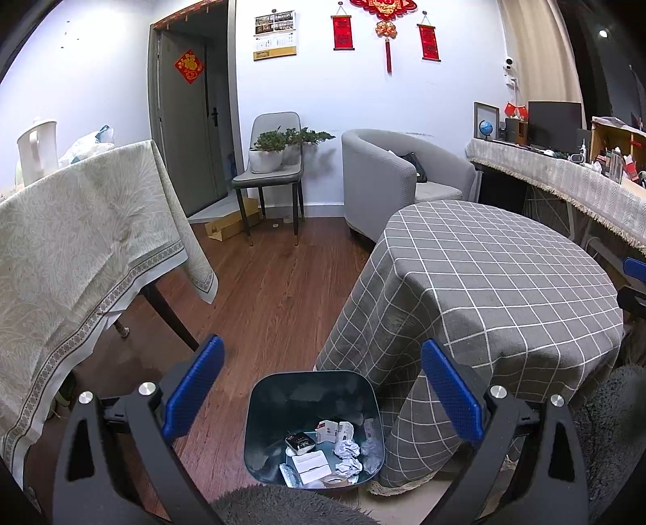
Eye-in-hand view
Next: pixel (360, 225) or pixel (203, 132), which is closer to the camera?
The nearer one is pixel (360, 225).

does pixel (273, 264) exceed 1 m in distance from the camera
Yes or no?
Yes

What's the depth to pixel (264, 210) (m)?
The depth is 1.82 m.

